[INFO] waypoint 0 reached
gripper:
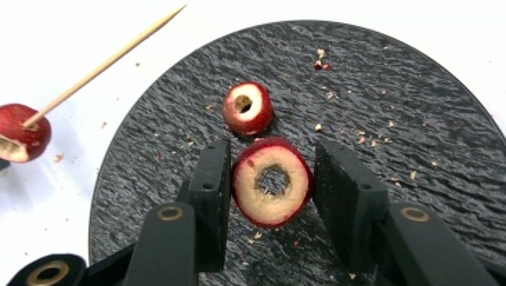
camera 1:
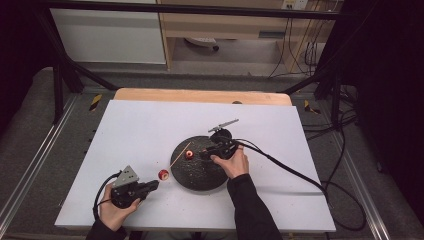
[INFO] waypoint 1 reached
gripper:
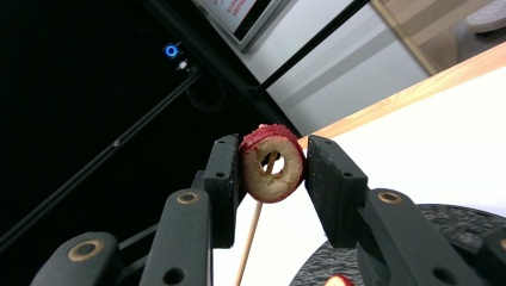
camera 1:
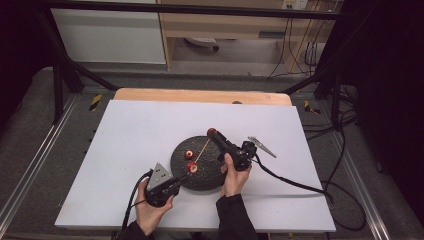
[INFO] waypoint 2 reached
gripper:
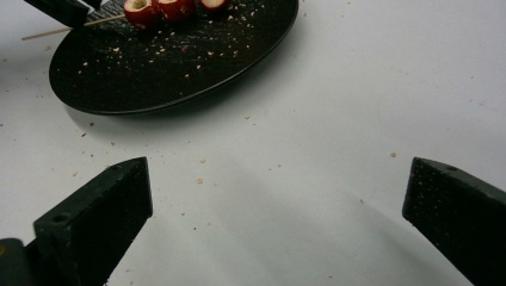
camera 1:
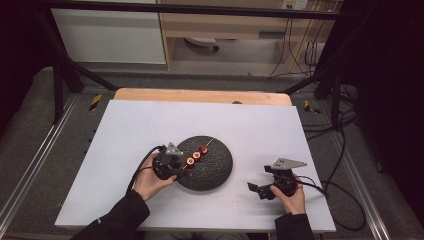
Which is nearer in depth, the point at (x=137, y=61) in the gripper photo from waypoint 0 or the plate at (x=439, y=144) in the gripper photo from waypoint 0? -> plate at (x=439, y=144) in the gripper photo from waypoint 0
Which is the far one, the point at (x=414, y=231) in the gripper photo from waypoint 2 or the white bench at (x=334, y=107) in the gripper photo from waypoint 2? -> white bench at (x=334, y=107) in the gripper photo from waypoint 2
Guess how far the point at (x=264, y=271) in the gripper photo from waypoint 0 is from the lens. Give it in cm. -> 15.0
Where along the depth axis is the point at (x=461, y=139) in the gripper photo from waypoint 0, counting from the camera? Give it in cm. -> 13.9
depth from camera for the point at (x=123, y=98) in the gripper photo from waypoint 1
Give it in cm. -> 120.1
